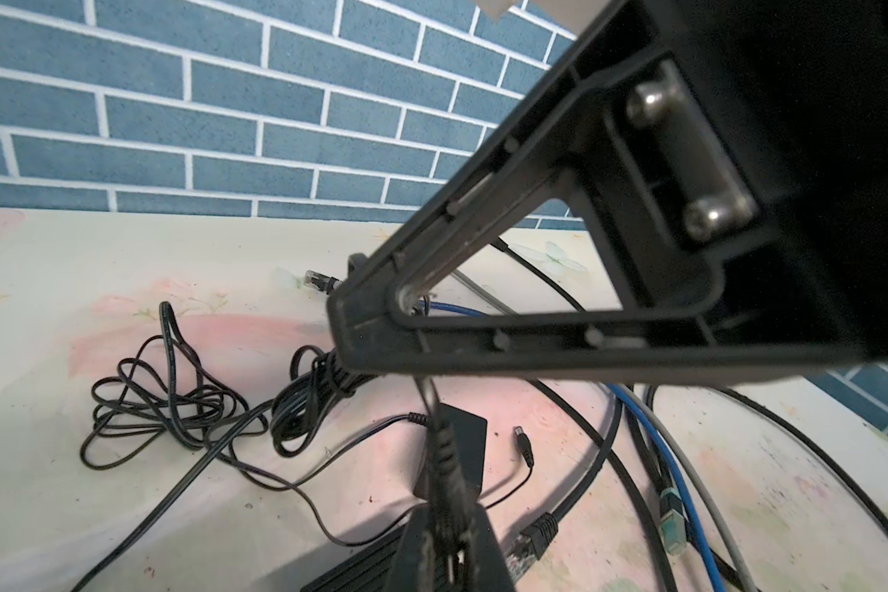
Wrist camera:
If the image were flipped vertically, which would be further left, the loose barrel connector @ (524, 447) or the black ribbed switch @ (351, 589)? the black ribbed switch
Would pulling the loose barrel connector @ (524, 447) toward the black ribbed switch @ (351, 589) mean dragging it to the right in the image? no
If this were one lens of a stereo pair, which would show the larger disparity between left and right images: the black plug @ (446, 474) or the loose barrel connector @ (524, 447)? the black plug
